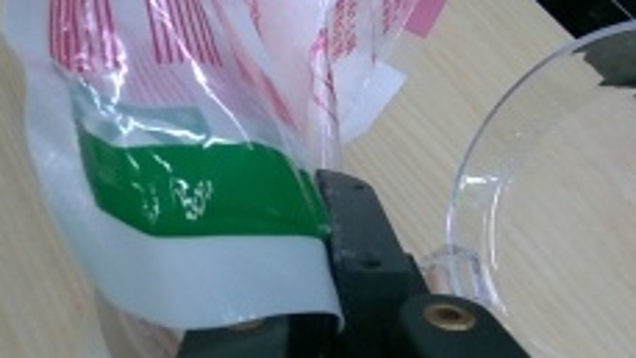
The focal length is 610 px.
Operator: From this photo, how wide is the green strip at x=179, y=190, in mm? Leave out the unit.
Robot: 13
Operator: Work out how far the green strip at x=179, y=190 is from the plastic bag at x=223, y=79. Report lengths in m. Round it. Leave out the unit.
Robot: 0.02
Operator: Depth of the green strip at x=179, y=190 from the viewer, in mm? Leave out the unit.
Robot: 84
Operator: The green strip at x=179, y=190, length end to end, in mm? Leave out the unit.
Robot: 34
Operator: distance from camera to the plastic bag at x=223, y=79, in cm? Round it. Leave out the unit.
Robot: 9
